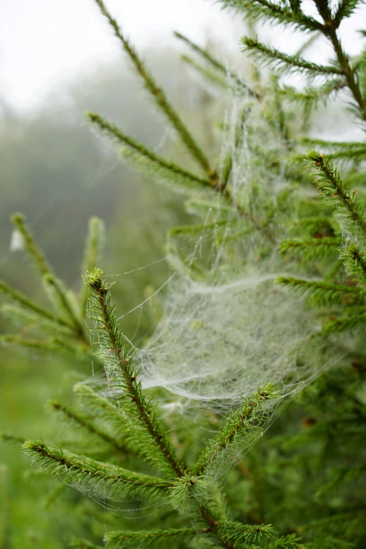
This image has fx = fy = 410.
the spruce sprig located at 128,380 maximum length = 17.0cm.
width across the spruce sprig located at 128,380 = 2.0cm.
